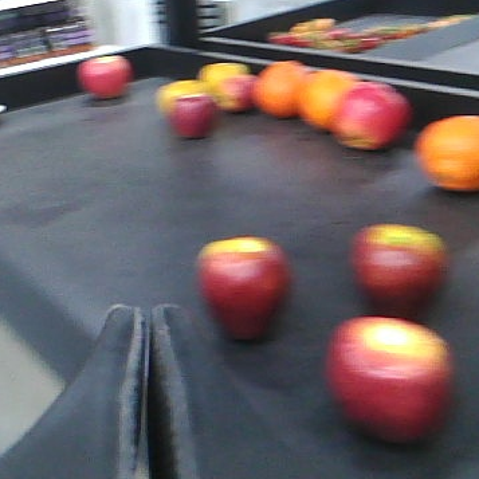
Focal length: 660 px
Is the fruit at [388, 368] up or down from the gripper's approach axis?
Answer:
down
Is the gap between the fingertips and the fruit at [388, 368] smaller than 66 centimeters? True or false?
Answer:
true
